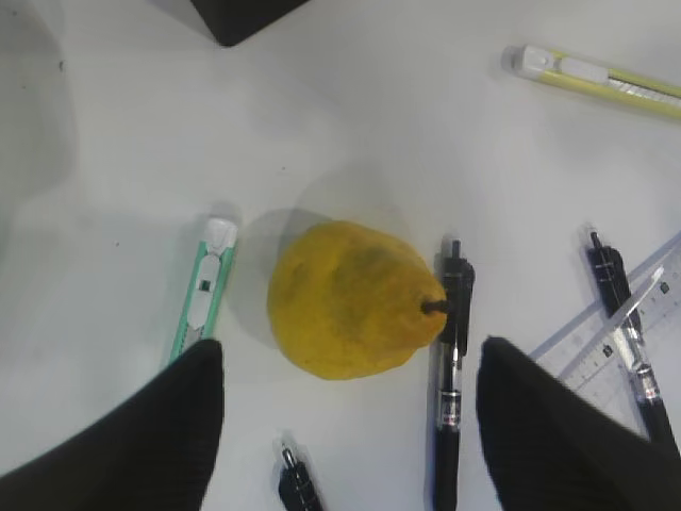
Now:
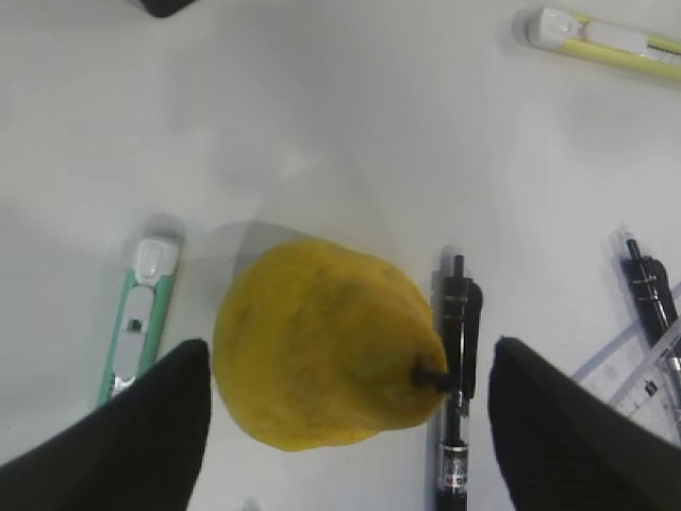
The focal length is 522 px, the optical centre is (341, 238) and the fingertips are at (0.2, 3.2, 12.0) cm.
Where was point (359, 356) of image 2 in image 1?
[383, 295]
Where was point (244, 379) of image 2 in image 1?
[296, 319]
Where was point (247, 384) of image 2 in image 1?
[299, 322]
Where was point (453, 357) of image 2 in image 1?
[450, 321]
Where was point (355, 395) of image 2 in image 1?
[381, 322]
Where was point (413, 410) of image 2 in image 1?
[422, 332]
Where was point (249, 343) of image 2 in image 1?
[301, 291]
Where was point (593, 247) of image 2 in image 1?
[562, 238]
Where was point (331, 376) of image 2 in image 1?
[363, 310]
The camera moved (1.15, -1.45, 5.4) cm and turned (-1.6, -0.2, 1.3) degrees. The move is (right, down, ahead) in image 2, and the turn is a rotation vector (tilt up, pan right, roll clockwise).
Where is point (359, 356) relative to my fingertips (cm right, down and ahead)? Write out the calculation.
Same point in image 1: (383, 295)
Lens distortion: small
Without the rotation = (383, 295) rotated by (1.6, 0.2, -1.3) degrees = (386, 279)
Shift in y = 279 - 356 = -77 px
Pixels from centre = 279 - 238 = 41 px
Depth = (focal length × move down - pixels from centre × move ahead) / shift = (522 × (-1.45) - 41 × 5.4) / (-77) = (-756.9 - 221.4) / (-77) = -978.3 / (-77) = 12.7 cm
Right of the camera = (x - centre x) × depth / focal length = (359 - 341) × 12.7 / 522 = 0.4 cm
Down from the camera = (y - centre y) × depth / focal length = (356 - 238) × 12.7 / 522 = 2.9 cm
Offset = (right, down, depth) - fingertips = (0.4, 2.9, 12.7) - (0.2, 3.2, 12.0) = (0.2, -0.3, 0.7) cm
Between the fingers? maybe
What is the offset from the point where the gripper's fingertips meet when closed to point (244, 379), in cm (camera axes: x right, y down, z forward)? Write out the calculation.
Same point in image 1: (296, 319)
Lens distortion: small
Without the rotation = (296, 319) rotated by (1.6, 0.2, -1.3) degrees = (300, 305)
Shift in y = 305 - 379 = -74 px
Pixels from centre = 305 - 238 = 67 px
Depth = (focal length × move down - pixels from centre × move ahead) / shift = (522 × (-1.45) - 67 × 5.4) / (-74) = (-756.9 - 361.8) / (-74) = -1118.7 / (-74) = 15.1 cm
Right of the camera = (x - centre x) × depth / focal length = (244 - 341) × 15.1 / 522 = -2.8 cm
Down from the camera = (y - centre y) × depth / focal length = (379 - 238) × 15.1 / 522 = 4.1 cm
Offset = (right, down, depth) - fingertips = (-2.8, 4.1, 15.1) - (0.2, 3.2, 12.0) = (-3.0, 0.9, 3.1) cm
Between the fingers? no
